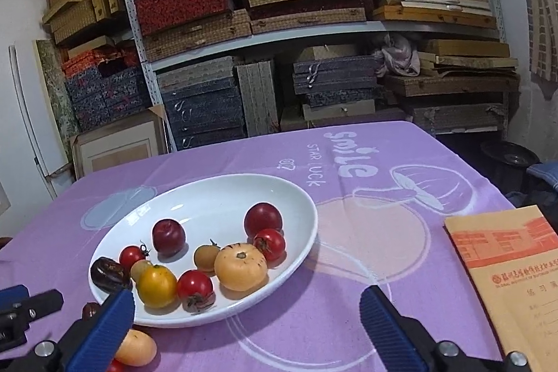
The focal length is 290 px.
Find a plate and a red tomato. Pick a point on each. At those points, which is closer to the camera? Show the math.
Plate: pixel (210, 208), depth ≈ 39.4 cm
Red tomato: pixel (269, 241), depth ≈ 25.7 cm
Compare the depths: 25.7 < 39.4
Closer: red tomato
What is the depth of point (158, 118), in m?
1.31
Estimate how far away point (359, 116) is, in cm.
121.9
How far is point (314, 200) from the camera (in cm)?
37.7
